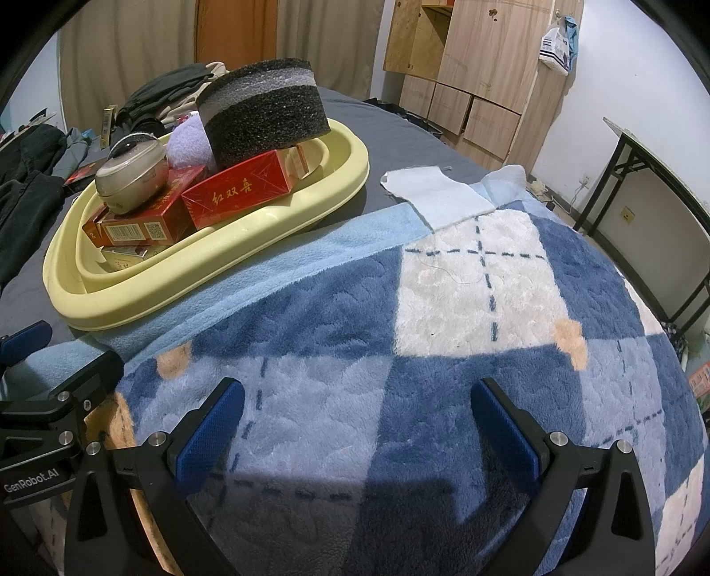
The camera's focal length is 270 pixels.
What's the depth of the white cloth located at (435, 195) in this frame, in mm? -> Approximately 195mm
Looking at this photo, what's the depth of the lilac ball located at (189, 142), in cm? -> Approximately 13.3cm
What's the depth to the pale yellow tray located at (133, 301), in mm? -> Approximately 92mm
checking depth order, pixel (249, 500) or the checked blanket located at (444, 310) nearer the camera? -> Pixel (249, 500)
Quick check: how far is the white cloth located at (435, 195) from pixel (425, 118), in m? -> Approximately 1.924m
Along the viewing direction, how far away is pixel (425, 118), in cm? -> Approximately 161.6cm
